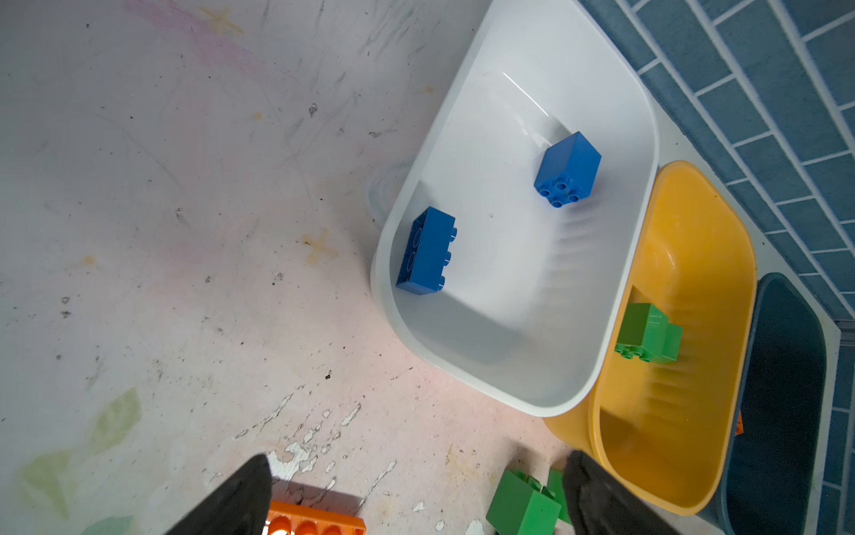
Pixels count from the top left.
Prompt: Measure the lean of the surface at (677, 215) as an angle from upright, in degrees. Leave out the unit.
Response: 5

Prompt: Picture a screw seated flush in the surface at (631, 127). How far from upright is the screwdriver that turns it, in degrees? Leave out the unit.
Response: 76

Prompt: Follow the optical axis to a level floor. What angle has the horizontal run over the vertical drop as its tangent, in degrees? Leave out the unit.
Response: 25

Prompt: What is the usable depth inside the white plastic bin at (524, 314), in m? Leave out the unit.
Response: 0.062

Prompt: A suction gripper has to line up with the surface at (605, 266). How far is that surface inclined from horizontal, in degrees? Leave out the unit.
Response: 85

